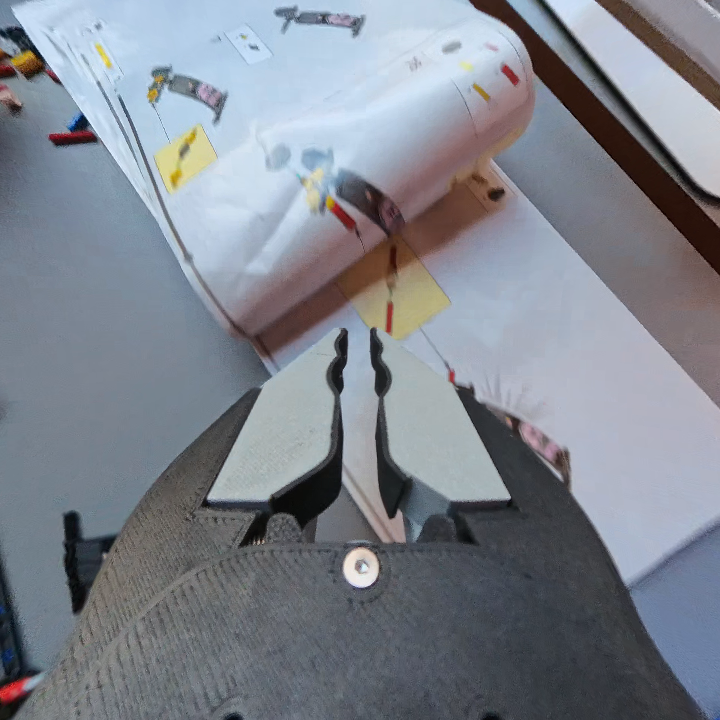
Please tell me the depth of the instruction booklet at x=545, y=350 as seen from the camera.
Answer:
That's 17.8 centimetres.
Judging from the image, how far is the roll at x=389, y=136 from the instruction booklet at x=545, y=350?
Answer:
Around 14.6 centimetres, point to point.
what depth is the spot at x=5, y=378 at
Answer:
Roughly 19.7 centimetres.
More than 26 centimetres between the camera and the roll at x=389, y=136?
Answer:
no
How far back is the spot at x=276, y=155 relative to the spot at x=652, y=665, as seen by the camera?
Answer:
Around 11.9 centimetres, I think.
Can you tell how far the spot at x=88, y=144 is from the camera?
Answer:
Its depth is about 21.3 centimetres.
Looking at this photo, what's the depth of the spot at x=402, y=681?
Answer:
The depth is 3.9 centimetres.
